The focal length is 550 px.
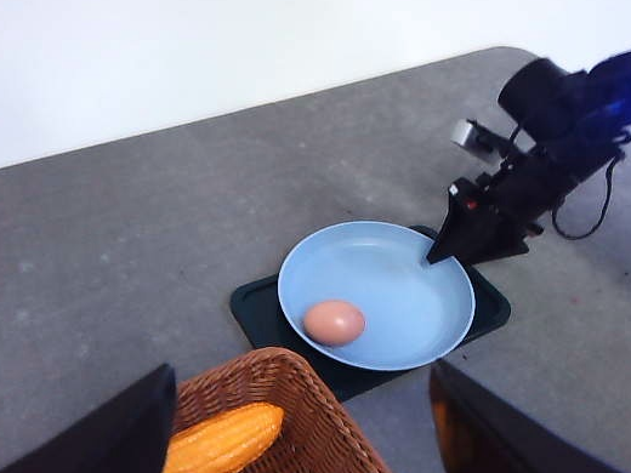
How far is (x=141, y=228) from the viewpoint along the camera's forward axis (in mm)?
672

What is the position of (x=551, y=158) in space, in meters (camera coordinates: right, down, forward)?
(0.217, -0.072, 0.513)

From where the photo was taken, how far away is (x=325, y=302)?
553 millimetres

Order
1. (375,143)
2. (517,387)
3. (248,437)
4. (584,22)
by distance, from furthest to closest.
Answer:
(584,22)
(375,143)
(517,387)
(248,437)

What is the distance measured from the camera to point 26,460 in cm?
8.3

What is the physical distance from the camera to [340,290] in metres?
0.608

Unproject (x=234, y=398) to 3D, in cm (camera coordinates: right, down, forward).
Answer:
(-6.8, 13.6, 46.0)

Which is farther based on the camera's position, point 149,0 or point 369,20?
point 369,20

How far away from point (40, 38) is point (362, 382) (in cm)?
55.5

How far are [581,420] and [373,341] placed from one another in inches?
8.00

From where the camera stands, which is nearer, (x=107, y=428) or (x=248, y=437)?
(x=107, y=428)

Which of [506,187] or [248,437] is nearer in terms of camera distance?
[248,437]

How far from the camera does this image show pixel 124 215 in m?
0.687

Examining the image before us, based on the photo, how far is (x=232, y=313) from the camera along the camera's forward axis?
1.902ft

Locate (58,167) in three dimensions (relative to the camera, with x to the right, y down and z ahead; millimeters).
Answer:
(-349, -93, 751)

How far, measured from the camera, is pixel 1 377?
0.506m

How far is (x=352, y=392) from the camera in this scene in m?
0.515

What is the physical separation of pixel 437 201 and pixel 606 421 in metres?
0.337

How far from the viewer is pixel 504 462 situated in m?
0.088

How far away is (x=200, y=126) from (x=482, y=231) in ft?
1.567

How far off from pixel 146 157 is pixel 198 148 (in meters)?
0.075

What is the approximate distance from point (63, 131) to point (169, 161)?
146 mm

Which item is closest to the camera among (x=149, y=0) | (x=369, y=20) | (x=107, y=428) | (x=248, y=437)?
(x=107, y=428)
